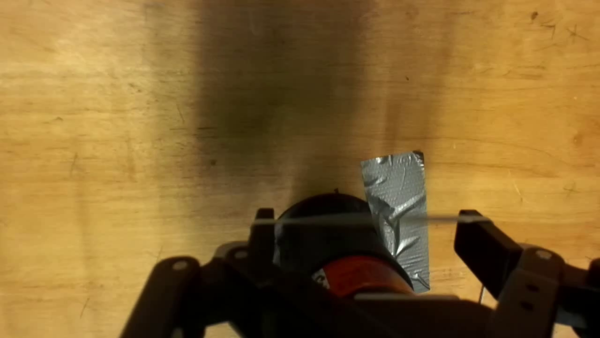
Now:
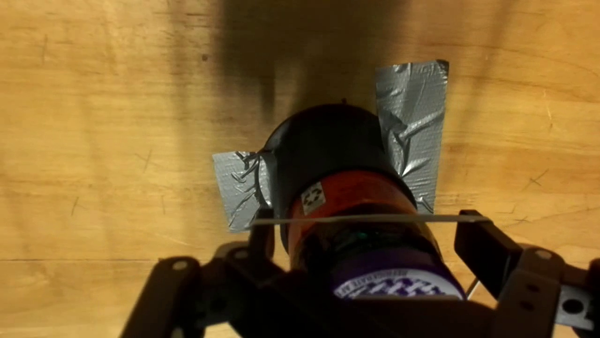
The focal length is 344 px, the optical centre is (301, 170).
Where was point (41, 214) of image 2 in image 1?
[49, 319]
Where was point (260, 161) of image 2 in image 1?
hidden
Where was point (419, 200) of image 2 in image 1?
[414, 277]
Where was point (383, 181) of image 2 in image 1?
[378, 264]
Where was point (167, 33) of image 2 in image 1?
[181, 144]
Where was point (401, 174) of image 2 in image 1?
[395, 254]
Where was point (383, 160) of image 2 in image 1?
[377, 243]
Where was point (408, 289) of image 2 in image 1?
out of view
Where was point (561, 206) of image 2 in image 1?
hidden
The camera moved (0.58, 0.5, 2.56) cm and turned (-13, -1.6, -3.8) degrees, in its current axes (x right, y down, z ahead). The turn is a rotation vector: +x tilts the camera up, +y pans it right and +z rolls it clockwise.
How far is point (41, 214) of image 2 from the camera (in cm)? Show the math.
Same point in image 1: (49, 319)
Lens distortion: small
Without the rotation = (49, 319) rotated by (13, 1.6, 3.8) degrees = (72, 216)
Parallax in x = 72 - 41 = 31 px
Pixels from centre = 72 - 301 = -229 px
Depth = (focal length * move right - pixels from centre * move ahead) / parallax = (344 * 0.58 - (-229) * 2.56) / 31 = (199.52 - (-586.24)) / 31 = 785.76 / 31 = 25.3 cm
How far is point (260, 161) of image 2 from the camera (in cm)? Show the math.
Same point in image 1: hidden, so can't triangulate
Depth by eye: about 24.5 cm
